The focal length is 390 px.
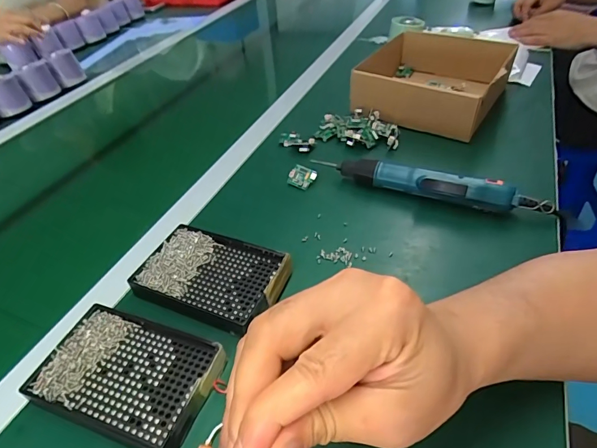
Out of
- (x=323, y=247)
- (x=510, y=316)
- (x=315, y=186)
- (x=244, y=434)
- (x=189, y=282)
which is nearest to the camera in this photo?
(x=244, y=434)

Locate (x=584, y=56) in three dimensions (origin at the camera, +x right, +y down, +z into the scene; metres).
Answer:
(0.705, -0.413, 0.964)

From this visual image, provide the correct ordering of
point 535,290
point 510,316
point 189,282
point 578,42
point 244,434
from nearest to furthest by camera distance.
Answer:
point 244,434
point 510,316
point 535,290
point 189,282
point 578,42

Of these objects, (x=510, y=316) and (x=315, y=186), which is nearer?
(x=510, y=316)

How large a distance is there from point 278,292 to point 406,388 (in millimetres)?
206

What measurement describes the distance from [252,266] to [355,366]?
24.5cm

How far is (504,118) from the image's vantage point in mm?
613

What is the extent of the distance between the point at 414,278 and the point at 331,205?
0.453 ft

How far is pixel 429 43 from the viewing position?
2.322 ft

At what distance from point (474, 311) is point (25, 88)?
34.83 inches

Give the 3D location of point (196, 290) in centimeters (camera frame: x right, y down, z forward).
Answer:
(-9.9, 6.4, 38.0)

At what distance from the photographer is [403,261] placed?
1.326 ft

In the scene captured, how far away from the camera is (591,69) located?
3.048ft

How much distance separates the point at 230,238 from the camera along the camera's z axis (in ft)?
1.376

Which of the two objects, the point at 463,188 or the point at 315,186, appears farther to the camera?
the point at 315,186

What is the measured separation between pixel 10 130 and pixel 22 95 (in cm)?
7.2

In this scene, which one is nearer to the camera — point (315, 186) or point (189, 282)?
point (189, 282)

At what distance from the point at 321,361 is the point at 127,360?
236 millimetres

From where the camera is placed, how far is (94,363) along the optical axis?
0.328m

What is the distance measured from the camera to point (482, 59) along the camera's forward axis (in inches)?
26.15

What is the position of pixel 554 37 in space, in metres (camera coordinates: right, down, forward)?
(0.499, -0.364, 0.763)

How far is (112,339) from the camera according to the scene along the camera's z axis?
34.2cm

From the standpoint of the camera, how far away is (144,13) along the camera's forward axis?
120.9cm
